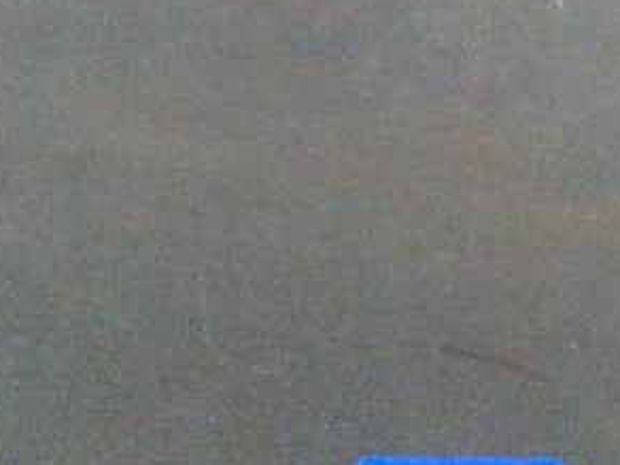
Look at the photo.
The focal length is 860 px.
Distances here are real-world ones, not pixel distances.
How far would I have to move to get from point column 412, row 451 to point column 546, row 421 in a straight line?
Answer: 45 mm
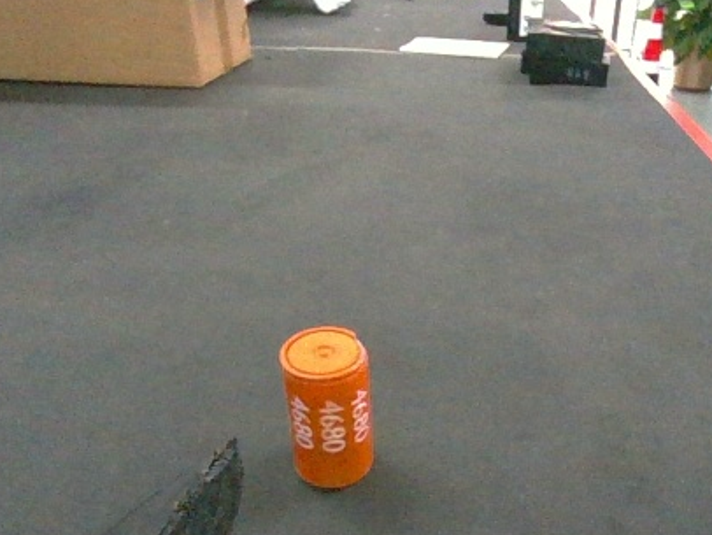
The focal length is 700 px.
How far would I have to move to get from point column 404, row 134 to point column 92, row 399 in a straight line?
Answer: 622 mm
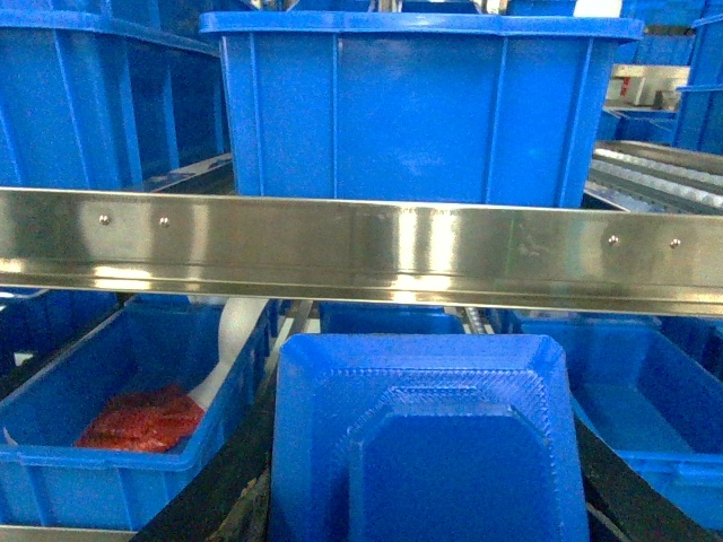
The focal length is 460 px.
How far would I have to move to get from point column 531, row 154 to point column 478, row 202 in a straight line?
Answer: 60 mm
